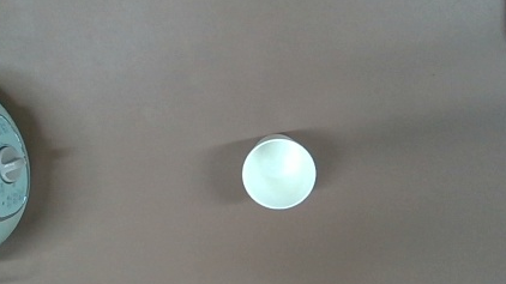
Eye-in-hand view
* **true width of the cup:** 0.085 m
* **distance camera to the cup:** 0.540 m
